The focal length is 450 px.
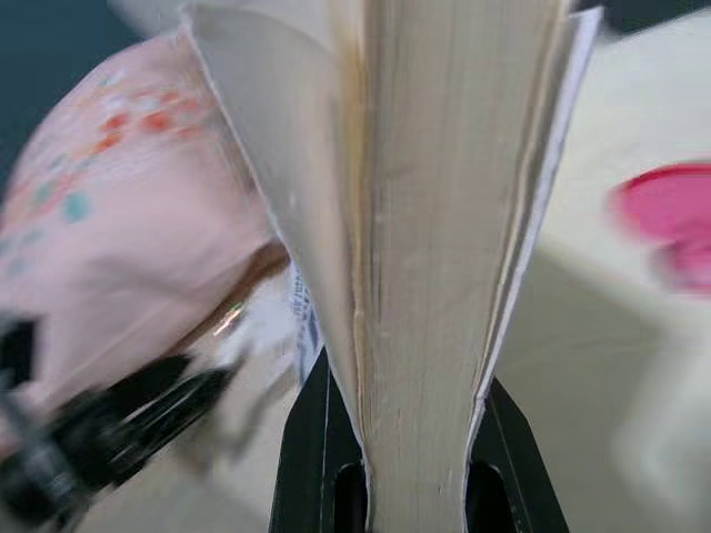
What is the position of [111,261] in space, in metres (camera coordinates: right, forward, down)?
(-0.219, 0.398, 0.000)

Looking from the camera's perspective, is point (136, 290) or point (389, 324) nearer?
point (389, 324)

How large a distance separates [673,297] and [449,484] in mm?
202

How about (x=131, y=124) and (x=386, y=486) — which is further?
(x=131, y=124)

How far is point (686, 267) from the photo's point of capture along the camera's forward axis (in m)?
0.22

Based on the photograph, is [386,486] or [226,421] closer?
[386,486]

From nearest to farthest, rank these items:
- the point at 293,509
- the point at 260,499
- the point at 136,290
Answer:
the point at 293,509 < the point at 260,499 < the point at 136,290

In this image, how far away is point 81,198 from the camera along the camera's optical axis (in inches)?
17.40

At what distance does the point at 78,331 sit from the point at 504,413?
42.7 cm

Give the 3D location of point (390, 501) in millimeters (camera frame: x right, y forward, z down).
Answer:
(5, 66, 35)

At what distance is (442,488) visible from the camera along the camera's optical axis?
0.215 feet

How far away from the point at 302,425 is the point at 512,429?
3.3 cm

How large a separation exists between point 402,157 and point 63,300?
435mm

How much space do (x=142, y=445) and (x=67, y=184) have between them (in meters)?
0.32

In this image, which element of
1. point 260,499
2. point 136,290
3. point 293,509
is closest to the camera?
point 293,509

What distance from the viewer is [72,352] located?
1.310ft

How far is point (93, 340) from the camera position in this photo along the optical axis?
15.79 inches

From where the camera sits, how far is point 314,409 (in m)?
0.07

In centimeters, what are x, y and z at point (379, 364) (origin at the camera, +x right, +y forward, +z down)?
(0.3, 6.2, 1.4)

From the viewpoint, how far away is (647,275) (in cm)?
22.6

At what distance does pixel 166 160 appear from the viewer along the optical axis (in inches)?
18.41

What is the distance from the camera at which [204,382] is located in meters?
0.34

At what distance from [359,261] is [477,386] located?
24 millimetres
